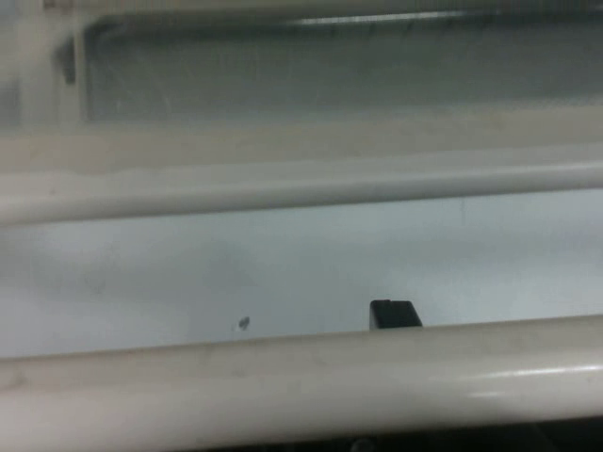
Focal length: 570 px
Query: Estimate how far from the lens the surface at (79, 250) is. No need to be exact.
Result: 29 cm
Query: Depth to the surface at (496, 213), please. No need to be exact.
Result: 29 cm
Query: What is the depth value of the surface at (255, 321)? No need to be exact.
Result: 28 cm
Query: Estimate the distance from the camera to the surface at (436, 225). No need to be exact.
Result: 29 cm
